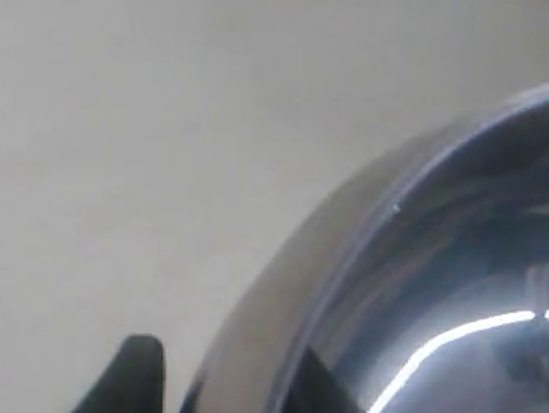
the smooth steel bowl near (477, 355) camera range (centimeters) = 16
viewer distance to the spot at (266, 49) (centimeters) = 24
camera range to the spot at (63, 2) (centimeters) = 22
the spot at (365, 44) vs the spot at (186, 260) nearer = spot at (186, 260)
depth reading for the spot at (147, 132) (centimeters) = 22
the smooth steel bowl near (477, 355) distance from the spot at (276, 33) (centimeters) = 12
